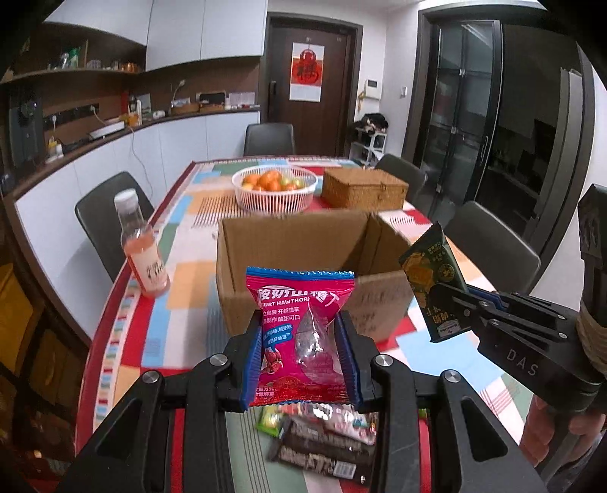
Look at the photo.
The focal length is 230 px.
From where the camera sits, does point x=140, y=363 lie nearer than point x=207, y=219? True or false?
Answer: True
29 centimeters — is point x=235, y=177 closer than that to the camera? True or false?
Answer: False
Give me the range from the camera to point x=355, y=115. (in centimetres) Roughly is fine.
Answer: About 208 centimeters
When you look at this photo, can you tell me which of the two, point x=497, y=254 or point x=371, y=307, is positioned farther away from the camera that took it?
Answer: Point x=497, y=254
